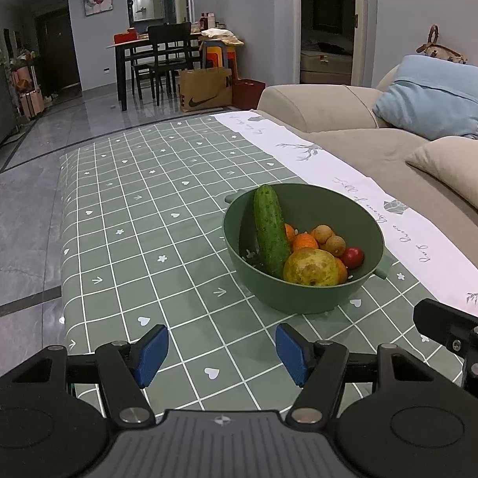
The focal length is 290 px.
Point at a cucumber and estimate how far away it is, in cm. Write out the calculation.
Location: (275, 252)
Edge pixels: (256, 235), (284, 229)
Apparent size = sqrt((284 - 256)**2 + (235 - 229)**2) = 29 px
Real size ~ 3.6 cm
Depth = focal length * real size / apparent size = 290 * 3.6 / 29 = 36.0 cm
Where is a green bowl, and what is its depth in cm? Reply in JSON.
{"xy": [308, 206], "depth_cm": 40.6}
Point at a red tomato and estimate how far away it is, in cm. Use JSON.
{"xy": [352, 257], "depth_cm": 34.3}
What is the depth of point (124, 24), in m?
3.199
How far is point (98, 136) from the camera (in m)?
2.067
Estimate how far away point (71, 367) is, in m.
0.086
